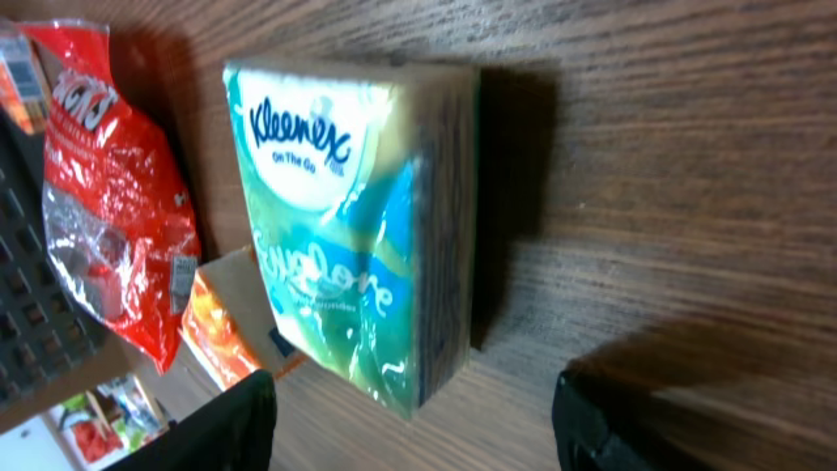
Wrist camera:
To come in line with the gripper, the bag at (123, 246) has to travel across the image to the right.
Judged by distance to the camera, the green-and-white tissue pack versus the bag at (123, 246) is closer.
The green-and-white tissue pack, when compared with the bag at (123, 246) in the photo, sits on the right.
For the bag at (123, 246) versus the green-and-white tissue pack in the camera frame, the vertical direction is down.
